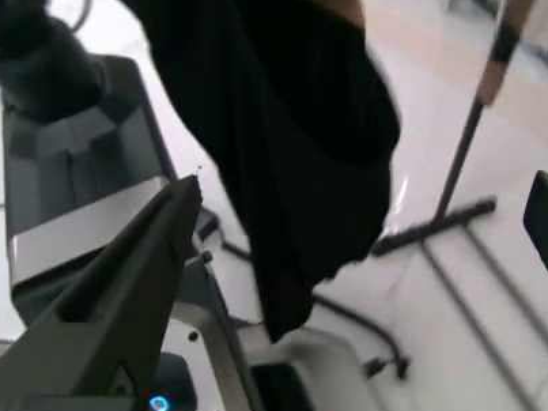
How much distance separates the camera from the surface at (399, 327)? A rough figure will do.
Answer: Approximately 1.0 meters.
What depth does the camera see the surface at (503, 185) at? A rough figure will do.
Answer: Approximately 1.3 meters.
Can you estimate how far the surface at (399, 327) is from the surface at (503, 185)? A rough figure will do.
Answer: Approximately 0.6 meters.
